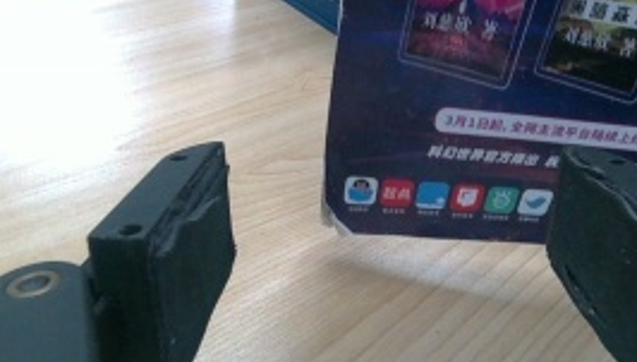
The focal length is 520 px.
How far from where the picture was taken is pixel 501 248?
266 millimetres

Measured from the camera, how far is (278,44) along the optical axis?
1.300ft

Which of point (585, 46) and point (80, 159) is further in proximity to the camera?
point (80, 159)

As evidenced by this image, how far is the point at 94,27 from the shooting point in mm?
380

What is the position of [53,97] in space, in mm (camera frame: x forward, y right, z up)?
(315, -153, 49)

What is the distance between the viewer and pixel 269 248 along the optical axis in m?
0.250

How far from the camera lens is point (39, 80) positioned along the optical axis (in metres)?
0.326

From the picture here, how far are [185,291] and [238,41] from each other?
33.4 centimetres

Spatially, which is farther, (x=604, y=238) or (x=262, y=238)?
(x=262, y=238)

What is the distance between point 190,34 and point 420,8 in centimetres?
25.8

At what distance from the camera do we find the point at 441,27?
17.4cm

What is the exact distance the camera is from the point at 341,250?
254 mm

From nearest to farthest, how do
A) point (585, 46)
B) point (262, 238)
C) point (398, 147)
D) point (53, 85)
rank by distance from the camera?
1. point (585, 46)
2. point (398, 147)
3. point (262, 238)
4. point (53, 85)

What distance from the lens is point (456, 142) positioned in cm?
19.8

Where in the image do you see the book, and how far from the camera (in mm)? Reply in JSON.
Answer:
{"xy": [568, 53], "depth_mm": 174}

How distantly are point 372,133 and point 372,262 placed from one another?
77 millimetres

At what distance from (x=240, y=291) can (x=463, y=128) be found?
0.386 feet

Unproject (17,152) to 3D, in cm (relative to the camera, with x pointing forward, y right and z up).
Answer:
(27.8, -15.3, 1.5)
